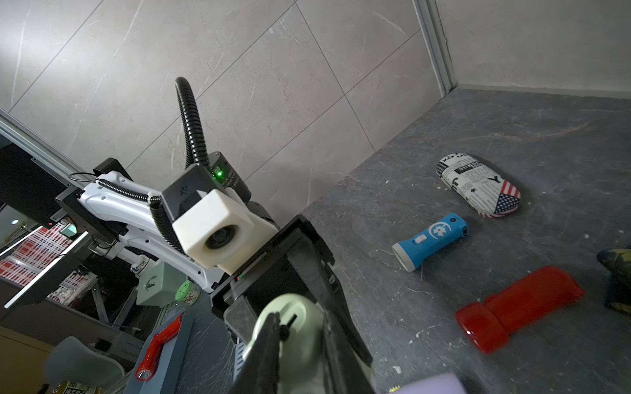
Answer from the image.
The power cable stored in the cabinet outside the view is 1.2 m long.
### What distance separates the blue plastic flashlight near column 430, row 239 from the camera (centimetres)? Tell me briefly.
It's roughly 35.9 centimetres from the lens.

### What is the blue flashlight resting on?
The blue flashlight is resting on the dark grey surface.

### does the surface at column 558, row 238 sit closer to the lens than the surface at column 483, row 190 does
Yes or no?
Yes.

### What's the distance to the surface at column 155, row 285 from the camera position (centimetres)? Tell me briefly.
I'd estimate 82.0 centimetres.

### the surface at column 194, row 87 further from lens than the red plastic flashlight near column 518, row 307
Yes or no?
Yes.

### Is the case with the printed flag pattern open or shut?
Shut

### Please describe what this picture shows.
The picture shows a robotic arm and gripper above a dark grey surface on which several colourful objects are lying, with a tiled grey wall behind.

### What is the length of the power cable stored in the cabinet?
The power cable is 1.2 m long.

